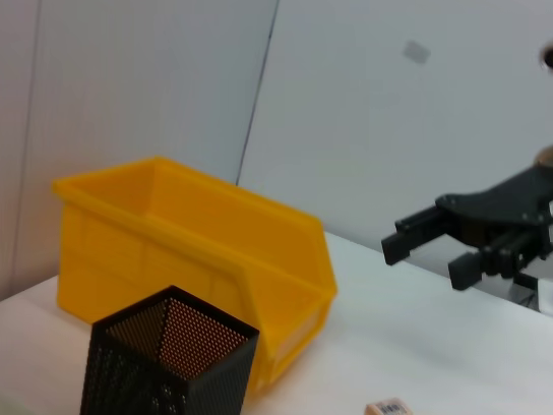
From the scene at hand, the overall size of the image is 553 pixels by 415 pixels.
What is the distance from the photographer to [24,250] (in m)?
0.57

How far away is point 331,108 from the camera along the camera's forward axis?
2.705 feet

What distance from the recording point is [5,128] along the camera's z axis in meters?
0.50

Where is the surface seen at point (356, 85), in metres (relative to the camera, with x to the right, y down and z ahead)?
(0.104, -0.159, 0.805)

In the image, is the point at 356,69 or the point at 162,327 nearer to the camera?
the point at 162,327

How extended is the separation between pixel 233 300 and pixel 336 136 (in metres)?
0.43

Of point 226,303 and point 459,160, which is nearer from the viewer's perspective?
point 226,303

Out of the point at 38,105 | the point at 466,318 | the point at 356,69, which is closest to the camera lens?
the point at 38,105

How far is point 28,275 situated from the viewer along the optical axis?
0.58 m

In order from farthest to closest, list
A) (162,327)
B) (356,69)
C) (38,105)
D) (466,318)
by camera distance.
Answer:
(356,69), (466,318), (38,105), (162,327)

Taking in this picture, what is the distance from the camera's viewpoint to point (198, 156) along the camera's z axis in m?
0.78

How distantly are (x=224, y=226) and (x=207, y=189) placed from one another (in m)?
0.04

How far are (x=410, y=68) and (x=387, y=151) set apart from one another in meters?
0.11

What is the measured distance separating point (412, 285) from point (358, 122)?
0.731 feet

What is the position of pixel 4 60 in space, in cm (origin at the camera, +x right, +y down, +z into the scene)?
(-20.7, -11.2, 47.5)

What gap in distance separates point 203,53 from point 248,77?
0.13 metres

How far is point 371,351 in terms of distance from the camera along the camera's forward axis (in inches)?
23.46

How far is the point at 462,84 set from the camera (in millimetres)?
756

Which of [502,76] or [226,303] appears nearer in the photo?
[226,303]

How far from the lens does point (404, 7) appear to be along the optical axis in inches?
29.87

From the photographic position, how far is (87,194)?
0.49 m

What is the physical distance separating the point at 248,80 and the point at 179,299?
48.6 centimetres

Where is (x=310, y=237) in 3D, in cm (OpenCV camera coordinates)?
(3.0, 2.7, 55.2)
